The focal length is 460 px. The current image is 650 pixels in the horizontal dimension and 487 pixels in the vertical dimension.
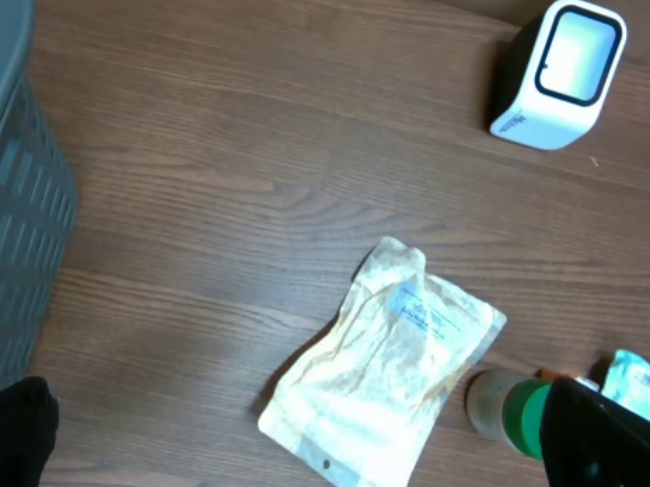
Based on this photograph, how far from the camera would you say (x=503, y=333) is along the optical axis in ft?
1.614

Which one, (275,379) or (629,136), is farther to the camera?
(629,136)

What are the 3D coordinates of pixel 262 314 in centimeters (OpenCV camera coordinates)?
(-6.1, 6.8, 43.2)

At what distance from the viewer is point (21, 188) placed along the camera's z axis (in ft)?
0.796

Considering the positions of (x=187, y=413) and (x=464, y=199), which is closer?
(x=187, y=413)

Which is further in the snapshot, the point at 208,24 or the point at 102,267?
the point at 208,24

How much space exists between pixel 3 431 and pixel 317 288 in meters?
0.377

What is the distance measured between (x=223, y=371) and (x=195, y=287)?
0.271 feet

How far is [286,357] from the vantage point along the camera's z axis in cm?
43.2

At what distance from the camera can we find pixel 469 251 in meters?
0.496

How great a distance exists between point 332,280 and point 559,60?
0.307 metres

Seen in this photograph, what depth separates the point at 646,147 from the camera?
1.874 feet

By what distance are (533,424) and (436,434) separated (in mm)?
407

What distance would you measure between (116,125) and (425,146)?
1.041 feet

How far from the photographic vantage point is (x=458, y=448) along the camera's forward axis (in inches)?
18.21

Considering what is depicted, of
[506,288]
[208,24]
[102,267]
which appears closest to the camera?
[102,267]

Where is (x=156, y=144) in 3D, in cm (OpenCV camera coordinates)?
(-16.5, -9.7, 42.9)

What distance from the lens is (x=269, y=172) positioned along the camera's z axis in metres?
0.454

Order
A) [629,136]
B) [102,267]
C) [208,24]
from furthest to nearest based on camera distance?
1. [629,136]
2. [208,24]
3. [102,267]

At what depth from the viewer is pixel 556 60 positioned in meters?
0.463

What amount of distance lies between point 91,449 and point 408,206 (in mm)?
380

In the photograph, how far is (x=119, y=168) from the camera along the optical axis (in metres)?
0.417

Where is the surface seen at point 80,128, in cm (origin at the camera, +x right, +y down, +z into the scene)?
(-23.5, -11.1, 41.3)
